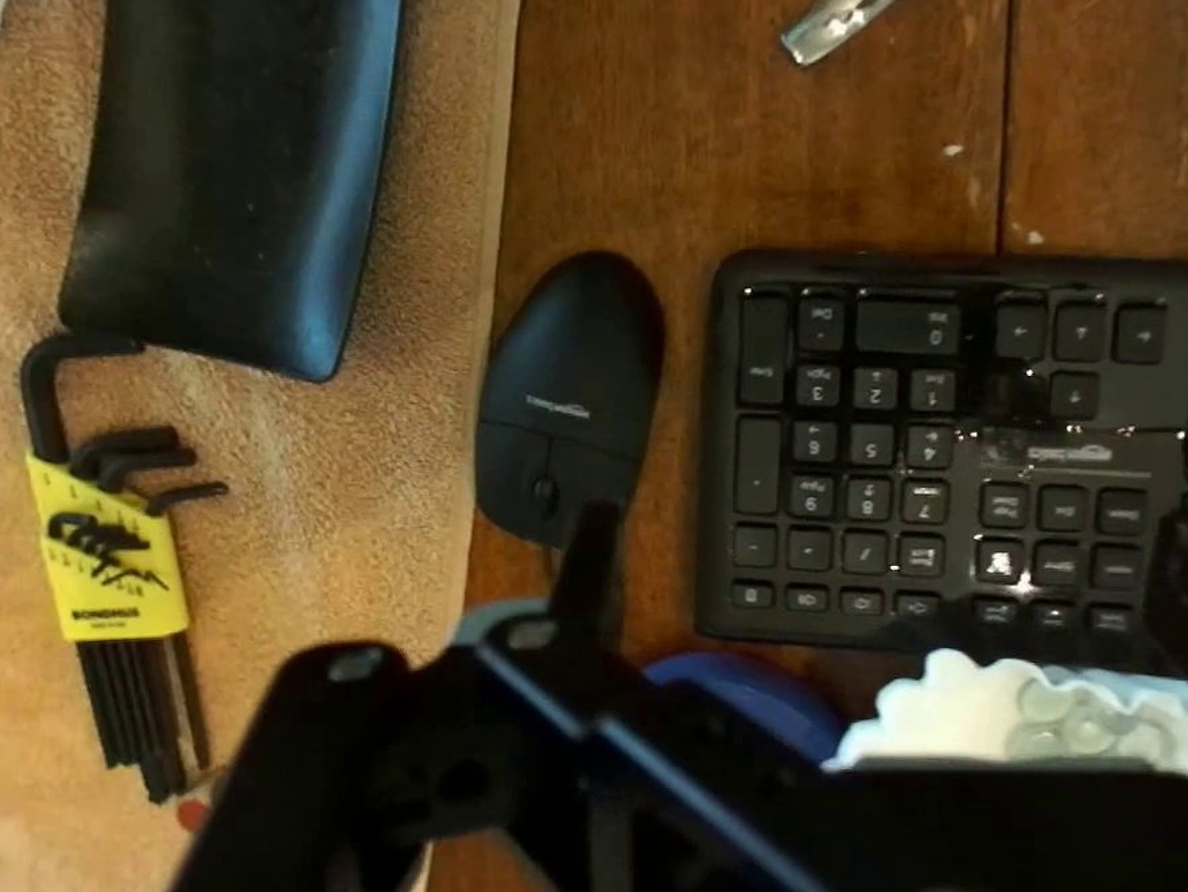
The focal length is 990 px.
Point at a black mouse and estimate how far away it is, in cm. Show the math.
Location: (573, 367)
Endpoints: (538, 542), (598, 252)
Size in the image = sqrt((598 - 538)^2 + (542 - 252)^2) = 296 px
Physical size: about 10.5 cm
Depth = focal length * physical size / size in the image = 990 * 10.5 / 296 = 35.1 cm
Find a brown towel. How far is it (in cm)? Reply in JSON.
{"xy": [327, 555], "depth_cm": 38.0}
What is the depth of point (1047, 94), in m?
0.320
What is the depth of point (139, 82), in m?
0.335
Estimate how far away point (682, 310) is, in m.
0.349
